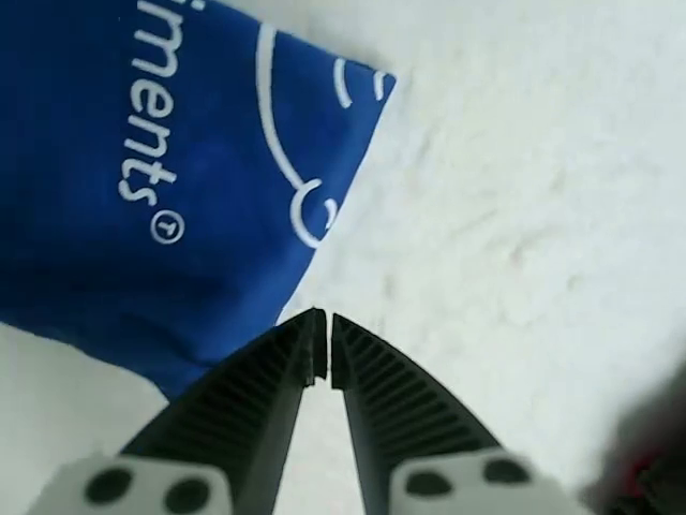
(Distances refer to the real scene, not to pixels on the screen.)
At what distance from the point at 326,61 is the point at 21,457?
23.9cm

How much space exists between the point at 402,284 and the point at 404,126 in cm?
6.4

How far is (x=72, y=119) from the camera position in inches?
6.35

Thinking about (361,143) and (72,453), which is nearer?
(361,143)

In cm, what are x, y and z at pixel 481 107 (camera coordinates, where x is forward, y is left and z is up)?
(17.3, -4.6, 5.3)

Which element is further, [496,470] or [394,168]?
[394,168]

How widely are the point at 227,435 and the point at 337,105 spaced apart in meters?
0.110

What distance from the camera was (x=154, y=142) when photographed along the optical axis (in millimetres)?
163

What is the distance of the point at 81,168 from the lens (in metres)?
0.167

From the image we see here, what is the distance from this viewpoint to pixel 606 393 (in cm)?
21.6

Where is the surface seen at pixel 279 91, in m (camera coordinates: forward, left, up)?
(0.157, 0.024, 0.054)

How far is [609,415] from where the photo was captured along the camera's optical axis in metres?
0.221

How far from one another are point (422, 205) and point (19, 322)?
0.159m

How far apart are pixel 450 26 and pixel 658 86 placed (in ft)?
0.250

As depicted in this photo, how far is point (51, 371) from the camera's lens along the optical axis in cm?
21.8

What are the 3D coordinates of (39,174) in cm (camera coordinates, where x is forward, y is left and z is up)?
(16.8, 10.9, 2.9)

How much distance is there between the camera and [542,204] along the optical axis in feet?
0.607

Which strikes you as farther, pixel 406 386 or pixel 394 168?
pixel 394 168

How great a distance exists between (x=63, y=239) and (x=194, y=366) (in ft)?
0.218

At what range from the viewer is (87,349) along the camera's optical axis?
0.186 metres

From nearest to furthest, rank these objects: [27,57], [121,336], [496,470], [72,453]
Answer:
[496,470], [27,57], [121,336], [72,453]

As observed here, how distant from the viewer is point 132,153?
6.49 inches

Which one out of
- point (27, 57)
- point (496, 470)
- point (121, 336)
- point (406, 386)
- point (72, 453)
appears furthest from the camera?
point (72, 453)
